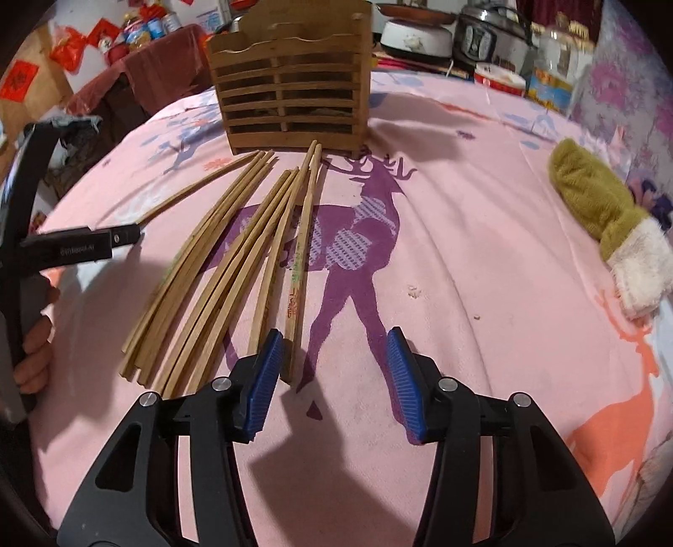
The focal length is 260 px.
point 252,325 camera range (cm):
13.1
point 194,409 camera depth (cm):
6.0
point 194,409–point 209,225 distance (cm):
14.5
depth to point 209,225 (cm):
17.3
